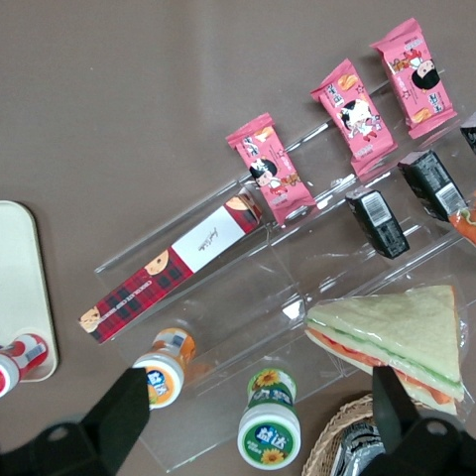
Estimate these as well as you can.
- Looking at this image, is the small black box located at (377, 220) to the left of the gripper?
(A) No (B) Yes
- (A) No
- Would a 10 centimeters advance of the gripper leave its fingertips short of the spot where they're even with the small black box located at (377, 220)?
(A) No (B) Yes
- (B) Yes
